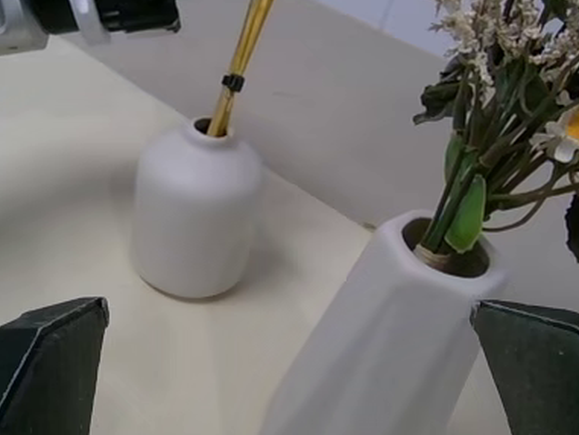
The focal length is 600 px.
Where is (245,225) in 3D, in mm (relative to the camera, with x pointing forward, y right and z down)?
(329, -24, 5)

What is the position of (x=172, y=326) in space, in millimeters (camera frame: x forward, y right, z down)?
(336, -67, 62)

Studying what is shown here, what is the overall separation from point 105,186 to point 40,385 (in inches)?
14.47

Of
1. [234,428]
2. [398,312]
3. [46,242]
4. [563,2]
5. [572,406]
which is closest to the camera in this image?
[572,406]

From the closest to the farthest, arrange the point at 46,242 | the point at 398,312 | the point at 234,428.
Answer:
the point at 398,312 < the point at 234,428 < the point at 46,242

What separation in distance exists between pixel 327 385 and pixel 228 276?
0.455 feet

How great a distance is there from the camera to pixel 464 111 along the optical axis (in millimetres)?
196

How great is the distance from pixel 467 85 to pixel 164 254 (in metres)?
0.192

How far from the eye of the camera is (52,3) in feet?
0.928

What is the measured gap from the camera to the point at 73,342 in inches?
3.25

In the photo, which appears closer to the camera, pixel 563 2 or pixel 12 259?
pixel 563 2

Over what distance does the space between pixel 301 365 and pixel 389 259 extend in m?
0.067

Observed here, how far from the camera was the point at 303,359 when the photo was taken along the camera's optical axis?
239 mm

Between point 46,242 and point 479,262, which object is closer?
point 479,262

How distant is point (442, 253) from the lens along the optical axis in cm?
20.6

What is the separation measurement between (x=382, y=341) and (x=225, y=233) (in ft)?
0.460

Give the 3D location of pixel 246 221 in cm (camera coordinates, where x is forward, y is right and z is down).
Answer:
(32.8, -2.3, 0.2)

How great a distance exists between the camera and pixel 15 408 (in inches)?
2.43

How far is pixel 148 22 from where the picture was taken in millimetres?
295

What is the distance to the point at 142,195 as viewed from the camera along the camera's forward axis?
32.2cm

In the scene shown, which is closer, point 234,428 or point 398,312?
point 398,312

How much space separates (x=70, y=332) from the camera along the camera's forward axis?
0.266 ft
